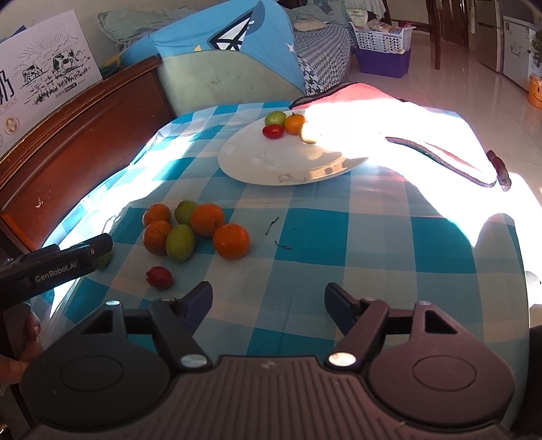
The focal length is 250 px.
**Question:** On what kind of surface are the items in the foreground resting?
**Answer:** They are resting on a flat surface covered with a blue and white checked cloth.

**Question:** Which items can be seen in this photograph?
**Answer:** The photograph shows a white plate, several orange, green and red fruit-like items, a checked cloth, a pinkish-red cloth, a basket in the background and black gripper fingers.

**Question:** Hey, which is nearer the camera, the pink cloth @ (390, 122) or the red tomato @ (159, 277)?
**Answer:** red tomato

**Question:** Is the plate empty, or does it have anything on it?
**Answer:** The plate is partly filled, with a few fruit-like items gathered at one edge.

